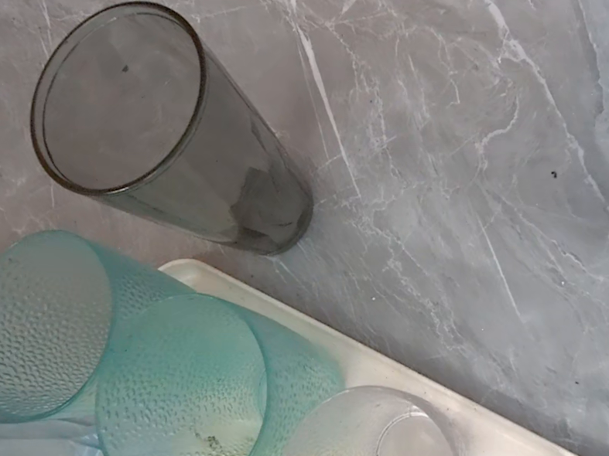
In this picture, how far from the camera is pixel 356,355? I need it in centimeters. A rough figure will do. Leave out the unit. 31
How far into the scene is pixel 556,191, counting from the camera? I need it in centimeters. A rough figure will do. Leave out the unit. 29
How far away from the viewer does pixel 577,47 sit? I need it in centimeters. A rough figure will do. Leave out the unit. 31
